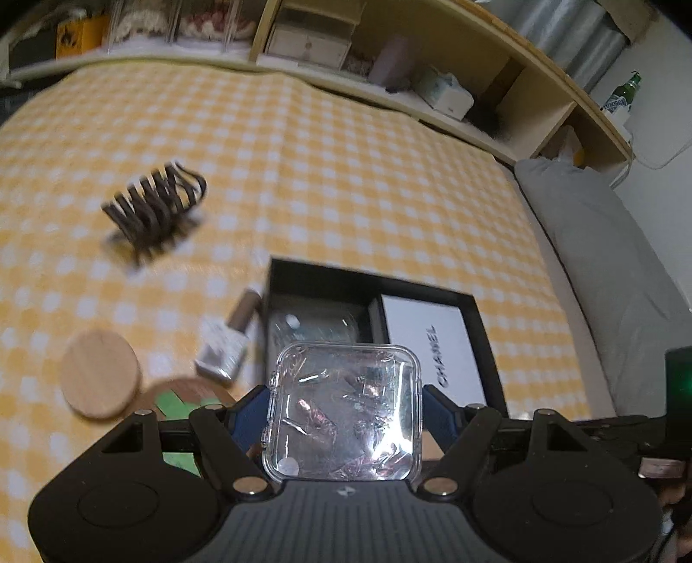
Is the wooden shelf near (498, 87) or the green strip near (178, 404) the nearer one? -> green strip
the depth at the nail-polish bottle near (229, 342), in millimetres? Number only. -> 239
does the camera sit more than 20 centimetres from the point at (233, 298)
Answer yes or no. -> Yes
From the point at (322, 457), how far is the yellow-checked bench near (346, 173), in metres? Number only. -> 0.390
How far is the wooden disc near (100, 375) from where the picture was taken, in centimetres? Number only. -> 18.3
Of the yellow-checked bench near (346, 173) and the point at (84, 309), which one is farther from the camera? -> yellow-checked bench near (346, 173)
